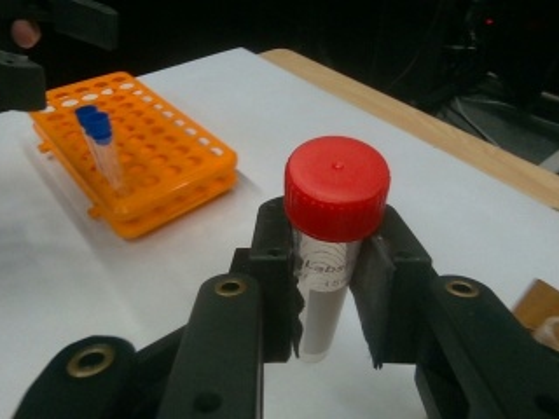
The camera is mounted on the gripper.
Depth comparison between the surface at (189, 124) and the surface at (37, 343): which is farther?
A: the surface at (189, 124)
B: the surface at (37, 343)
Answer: A
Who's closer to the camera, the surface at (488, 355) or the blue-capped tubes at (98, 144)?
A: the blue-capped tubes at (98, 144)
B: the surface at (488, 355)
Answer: B
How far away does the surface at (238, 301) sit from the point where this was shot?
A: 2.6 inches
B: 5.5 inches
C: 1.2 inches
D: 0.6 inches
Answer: A
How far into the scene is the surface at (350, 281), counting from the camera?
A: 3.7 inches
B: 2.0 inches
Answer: A
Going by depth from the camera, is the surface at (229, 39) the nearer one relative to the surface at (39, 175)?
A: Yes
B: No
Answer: B
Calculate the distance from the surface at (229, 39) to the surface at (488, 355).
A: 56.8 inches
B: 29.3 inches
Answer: A
